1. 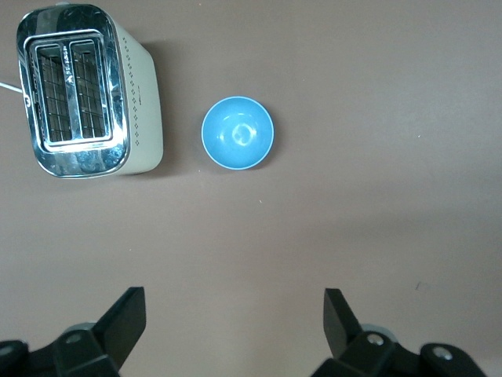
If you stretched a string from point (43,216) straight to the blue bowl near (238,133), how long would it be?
452 millimetres
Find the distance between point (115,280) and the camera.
650 millimetres
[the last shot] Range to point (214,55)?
601 millimetres
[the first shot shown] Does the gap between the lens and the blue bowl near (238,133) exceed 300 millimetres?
yes
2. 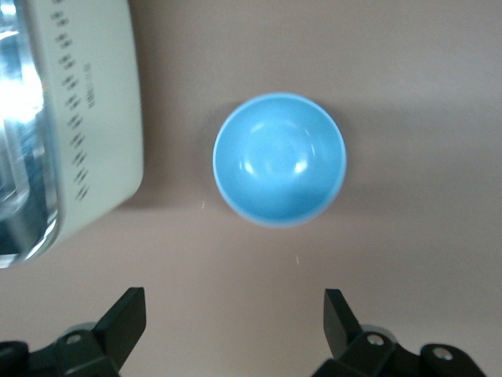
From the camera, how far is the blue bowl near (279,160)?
346 millimetres
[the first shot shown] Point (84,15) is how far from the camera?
426 millimetres
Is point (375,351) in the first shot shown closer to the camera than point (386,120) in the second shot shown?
yes
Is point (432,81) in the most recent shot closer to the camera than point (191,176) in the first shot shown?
yes
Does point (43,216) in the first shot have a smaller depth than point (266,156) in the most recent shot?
no
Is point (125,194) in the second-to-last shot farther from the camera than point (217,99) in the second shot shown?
yes
